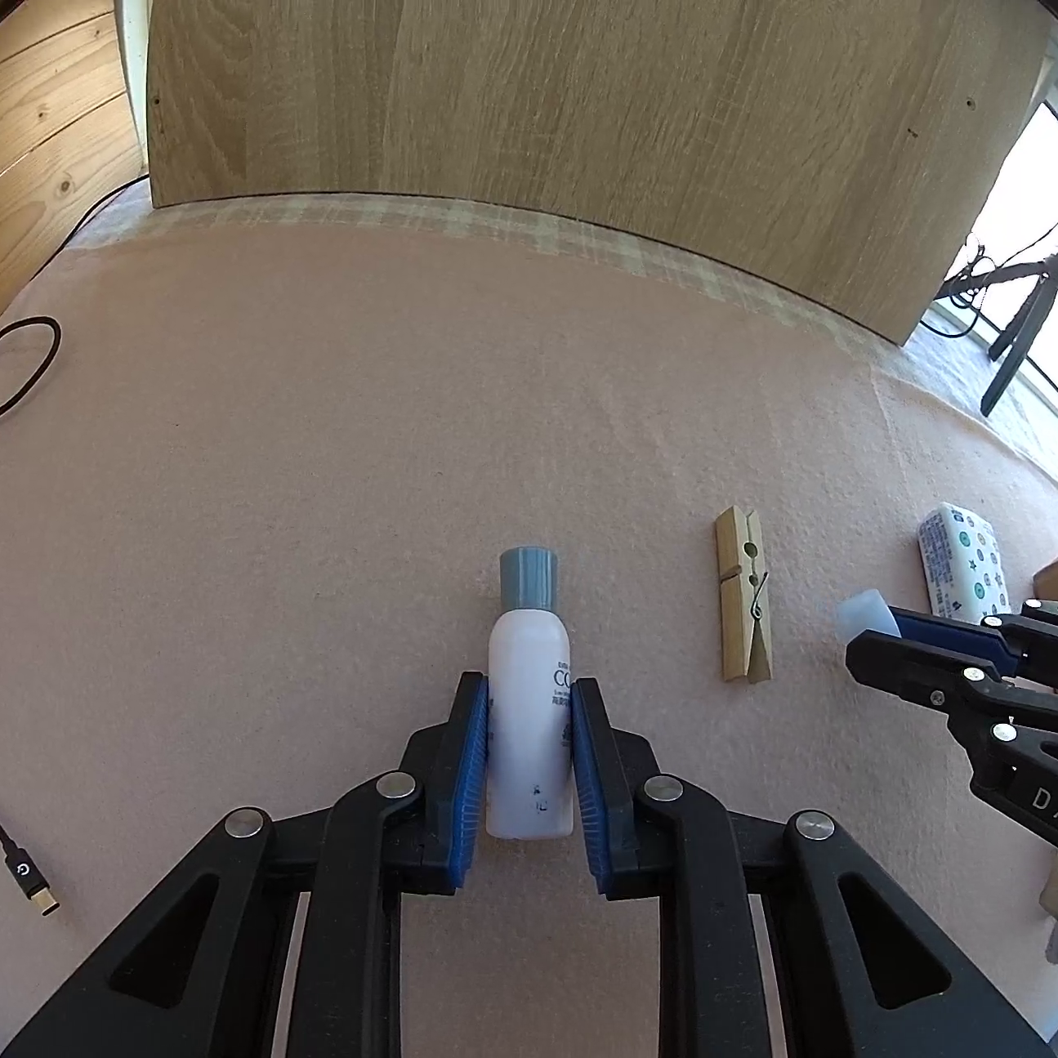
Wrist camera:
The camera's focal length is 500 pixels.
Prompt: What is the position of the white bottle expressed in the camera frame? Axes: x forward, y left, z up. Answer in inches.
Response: 4.3, 0.0, -1.4

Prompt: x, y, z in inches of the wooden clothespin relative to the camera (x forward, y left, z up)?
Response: 5.8, -2.7, -0.6

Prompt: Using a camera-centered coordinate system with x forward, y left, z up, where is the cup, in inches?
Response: 5.7, -4.5, -0.8

